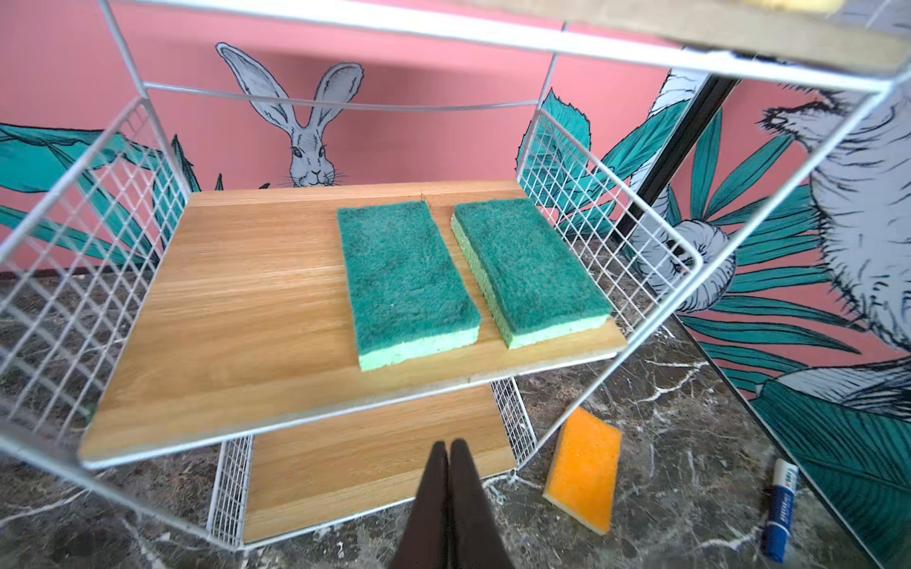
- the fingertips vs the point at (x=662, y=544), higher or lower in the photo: Higher
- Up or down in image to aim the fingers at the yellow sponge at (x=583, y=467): Down
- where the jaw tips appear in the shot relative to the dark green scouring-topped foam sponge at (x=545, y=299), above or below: Below
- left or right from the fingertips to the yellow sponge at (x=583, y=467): Right
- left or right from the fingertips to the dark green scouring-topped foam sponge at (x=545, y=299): Right
